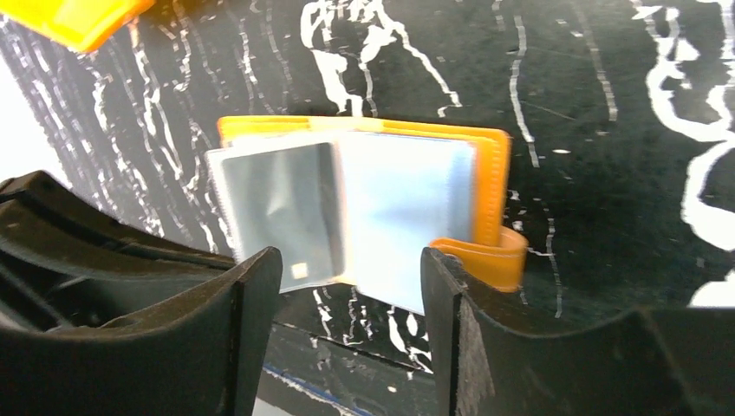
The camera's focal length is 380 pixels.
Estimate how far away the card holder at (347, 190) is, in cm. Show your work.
True span ≈ 13.0 cm
Edges: (220, 199), (501, 224)
Apparent span = sqrt((501 - 220)^2 + (224 - 199)^2) = 282 px
Depth = focal length * true span / apparent span = 380 * 13.0 / 282 = 17.5 cm
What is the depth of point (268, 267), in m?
0.126
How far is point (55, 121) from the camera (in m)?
0.483
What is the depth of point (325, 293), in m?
0.266
